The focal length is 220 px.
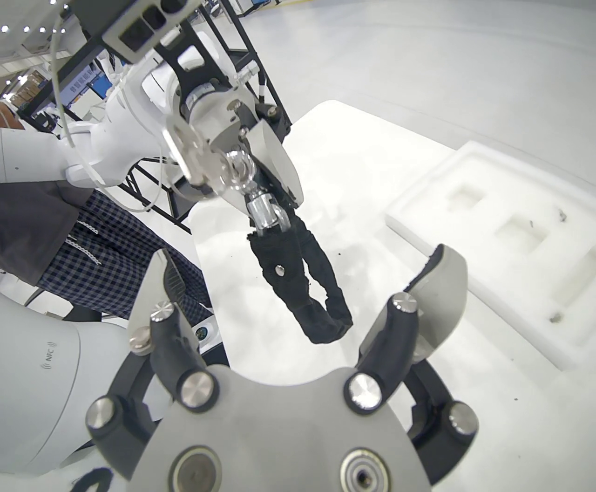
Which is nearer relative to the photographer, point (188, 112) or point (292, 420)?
point (292, 420)

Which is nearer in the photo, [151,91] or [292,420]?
[292,420]

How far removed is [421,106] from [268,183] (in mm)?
1566

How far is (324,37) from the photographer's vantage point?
2288 mm

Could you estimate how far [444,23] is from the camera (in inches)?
62.23

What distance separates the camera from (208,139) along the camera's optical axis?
17.3 cm

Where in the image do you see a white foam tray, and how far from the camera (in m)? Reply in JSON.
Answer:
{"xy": [433, 205], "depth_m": 0.361}

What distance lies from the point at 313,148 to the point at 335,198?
0.21 metres

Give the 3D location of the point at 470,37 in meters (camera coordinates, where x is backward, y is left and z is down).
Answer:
(-1.385, -1.280, -1.405)

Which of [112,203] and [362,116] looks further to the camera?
[112,203]

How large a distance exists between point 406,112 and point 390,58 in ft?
2.30

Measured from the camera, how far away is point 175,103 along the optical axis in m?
0.21

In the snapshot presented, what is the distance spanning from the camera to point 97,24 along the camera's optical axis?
105 millimetres

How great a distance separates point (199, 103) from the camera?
0.621 feet

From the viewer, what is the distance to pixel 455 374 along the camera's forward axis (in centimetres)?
27.5

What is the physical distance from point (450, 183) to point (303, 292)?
0.37 m

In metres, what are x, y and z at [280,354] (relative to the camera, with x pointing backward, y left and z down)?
(-0.390, 0.015, 0.207)

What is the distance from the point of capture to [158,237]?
0.81 m
